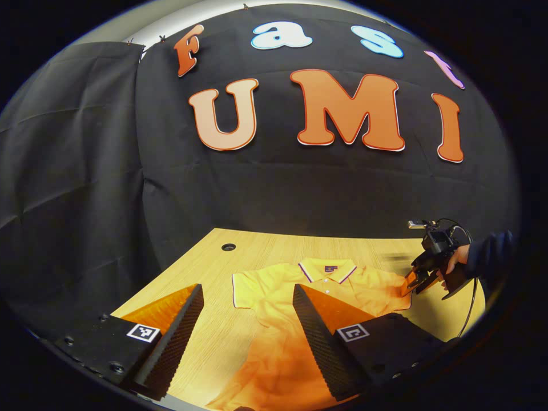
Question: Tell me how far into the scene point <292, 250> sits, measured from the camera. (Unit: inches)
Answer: Maybe 25.7 inches.

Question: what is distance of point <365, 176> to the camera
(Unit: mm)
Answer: Looks like 564 millimeters.

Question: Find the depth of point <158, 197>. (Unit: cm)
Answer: It's about 70.2 centimeters away.

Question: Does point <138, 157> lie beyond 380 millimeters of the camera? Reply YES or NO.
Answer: YES.

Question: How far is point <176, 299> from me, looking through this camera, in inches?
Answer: Somewhere near 4.1 inches.

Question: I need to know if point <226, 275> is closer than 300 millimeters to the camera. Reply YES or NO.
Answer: NO.

